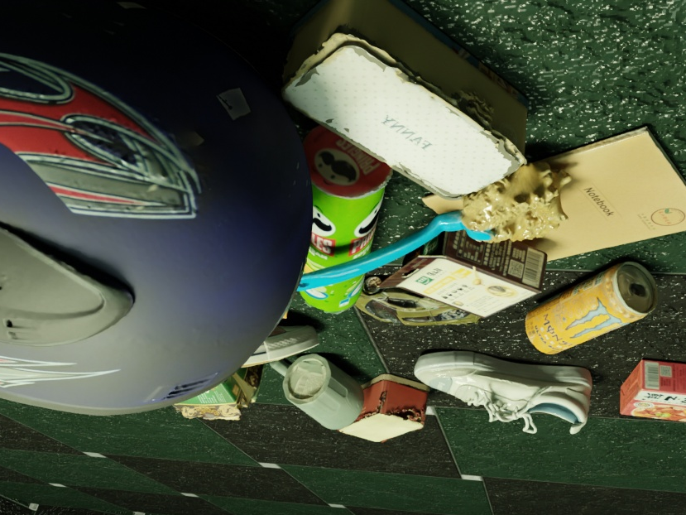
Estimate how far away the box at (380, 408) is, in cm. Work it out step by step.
Edges: (340, 429), (421, 428)
Actual span across the view ≈ 12.7 cm
Span in the image = sqrt((421 - 340)^2 + (429 - 428)^2) = 81 px
Focal length ≈ 760 px
Distance = focal length * actual span / span in the image = 760 * 12.7 / 81 = 119.2 cm
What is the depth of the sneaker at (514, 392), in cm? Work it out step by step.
Edges: (414, 376), (590, 400)
Actual span across the view ≈ 23.9 cm
Span in the image = sqrt((590 - 414)^2 + (400 - 376)^2) = 178 px
Distance = focal length * actual span / span in the image = 760 * 23.9 / 178 = 102.0 cm
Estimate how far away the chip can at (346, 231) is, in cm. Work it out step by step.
Edges: (339, 135), (335, 313)
Actual span across the view ≈ 15.9 cm
Span in the image = sqrt((339 - 335)^2 + (313 - 135)^2) = 178 px
Distance = focal length * actual span / span in the image = 760 * 15.9 / 178 = 67.9 cm
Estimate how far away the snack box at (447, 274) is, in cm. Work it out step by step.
Edges: (369, 296), (546, 255)
Actual span across the view ≈ 17.5 cm
Span in the image = sqrt((546 - 369)^2 + (296 - 255)^2) = 182 px
Distance = focal length * actual span / span in the image = 760 * 17.5 / 182 = 73.1 cm
